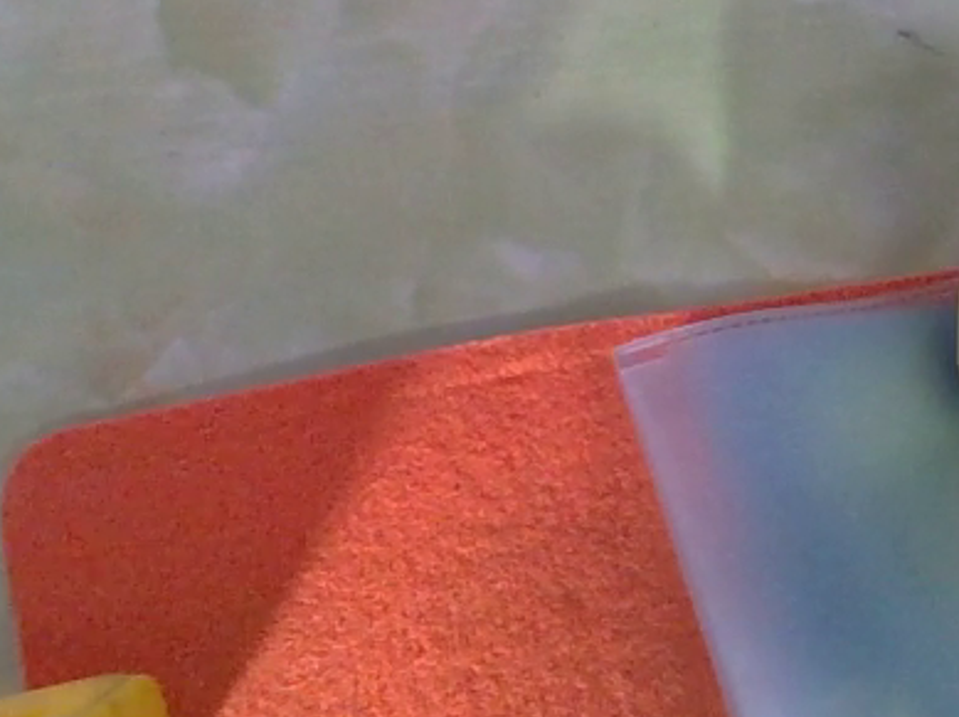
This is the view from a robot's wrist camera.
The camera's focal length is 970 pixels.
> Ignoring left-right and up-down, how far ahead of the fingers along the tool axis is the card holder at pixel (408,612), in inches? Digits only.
0.3
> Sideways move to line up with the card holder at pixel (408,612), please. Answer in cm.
left 1.7
